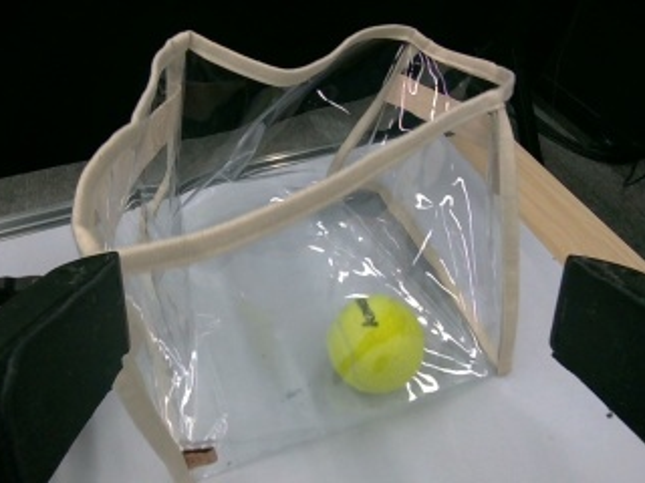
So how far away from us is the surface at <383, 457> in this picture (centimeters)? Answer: Approximately 29.7 cm.
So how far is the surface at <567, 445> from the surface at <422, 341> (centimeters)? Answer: Approximately 12.9 cm.
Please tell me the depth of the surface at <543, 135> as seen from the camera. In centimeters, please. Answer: Approximately 151.6 cm.
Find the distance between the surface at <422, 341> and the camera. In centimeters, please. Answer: Approximately 29.1 cm.
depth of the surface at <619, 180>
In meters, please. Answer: Approximately 1.416 m.
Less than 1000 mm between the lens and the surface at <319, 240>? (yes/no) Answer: Yes.
